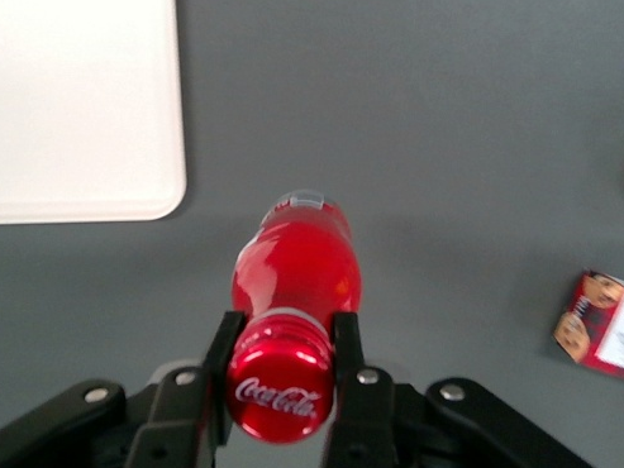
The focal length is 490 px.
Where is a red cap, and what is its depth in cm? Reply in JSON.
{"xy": [280, 385], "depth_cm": 11.4}
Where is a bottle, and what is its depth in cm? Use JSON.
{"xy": [298, 275], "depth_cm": 16.0}
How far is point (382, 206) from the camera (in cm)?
43.7
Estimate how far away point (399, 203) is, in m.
0.437
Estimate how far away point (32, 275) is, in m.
0.433
